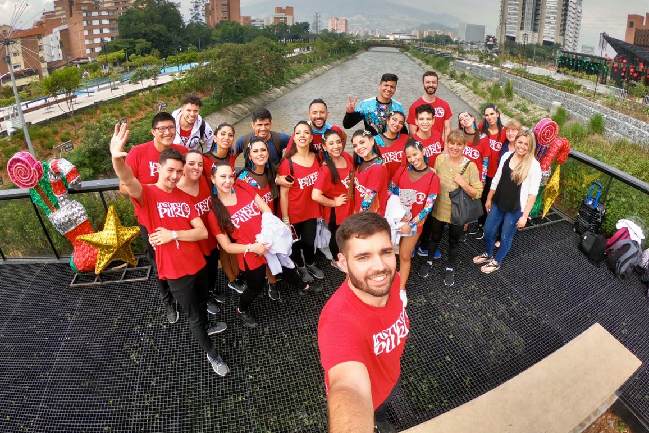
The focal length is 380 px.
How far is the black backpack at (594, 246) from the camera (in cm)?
410.5
